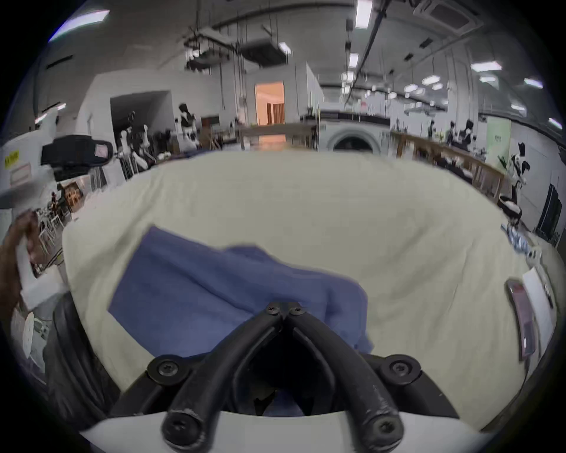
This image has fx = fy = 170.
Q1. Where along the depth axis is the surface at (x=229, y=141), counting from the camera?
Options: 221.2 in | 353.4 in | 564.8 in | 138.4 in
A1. 138.4 in

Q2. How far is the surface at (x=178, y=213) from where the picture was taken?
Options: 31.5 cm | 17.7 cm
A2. 31.5 cm

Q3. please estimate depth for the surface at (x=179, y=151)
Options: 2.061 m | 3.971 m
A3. 3.971 m

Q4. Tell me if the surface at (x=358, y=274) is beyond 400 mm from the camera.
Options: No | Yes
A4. No

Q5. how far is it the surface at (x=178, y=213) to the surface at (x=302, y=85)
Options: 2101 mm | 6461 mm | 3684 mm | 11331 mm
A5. 6461 mm

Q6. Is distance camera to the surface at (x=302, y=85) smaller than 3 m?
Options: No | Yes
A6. No

